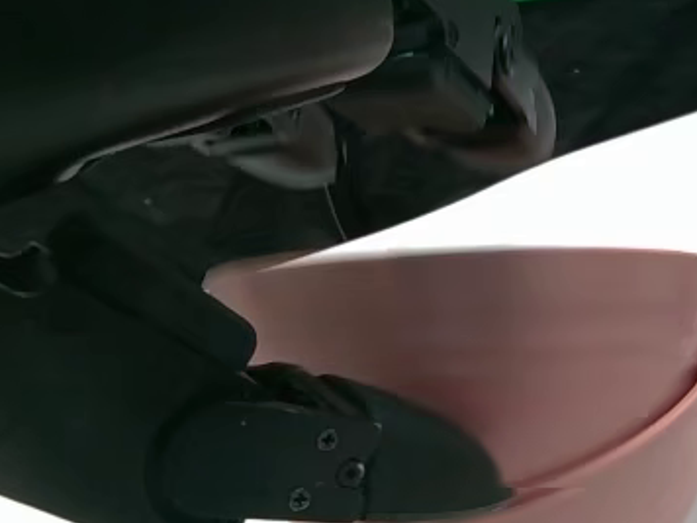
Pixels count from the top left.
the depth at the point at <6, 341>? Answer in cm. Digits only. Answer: 8.8
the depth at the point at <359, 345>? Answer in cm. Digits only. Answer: 13.8
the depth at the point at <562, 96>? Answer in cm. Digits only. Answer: 83.1
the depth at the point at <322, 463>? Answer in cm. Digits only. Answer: 11.8
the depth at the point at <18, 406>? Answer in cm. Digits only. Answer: 8.9
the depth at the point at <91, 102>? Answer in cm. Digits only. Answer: 6.4
